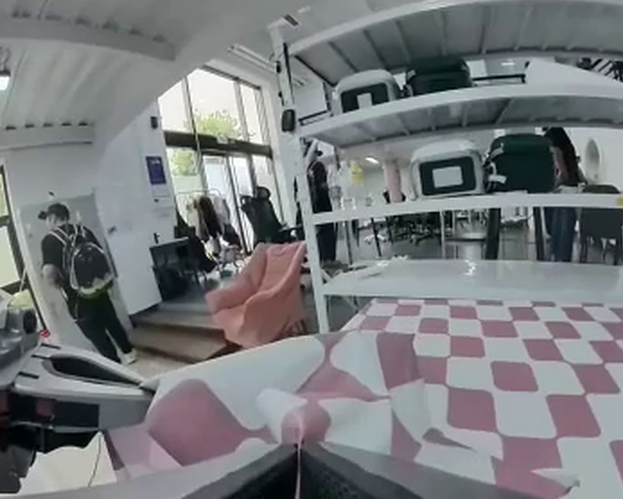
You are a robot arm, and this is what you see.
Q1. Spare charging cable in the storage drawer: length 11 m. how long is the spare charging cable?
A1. 11 m

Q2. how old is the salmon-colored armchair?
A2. Can't tell the chair's age from the photo.

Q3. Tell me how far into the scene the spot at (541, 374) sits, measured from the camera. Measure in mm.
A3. 326

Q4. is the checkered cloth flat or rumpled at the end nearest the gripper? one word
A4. rumpled

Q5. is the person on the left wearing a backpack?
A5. yes, they are

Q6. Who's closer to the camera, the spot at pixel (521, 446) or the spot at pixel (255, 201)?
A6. spot at pixel (521, 446)

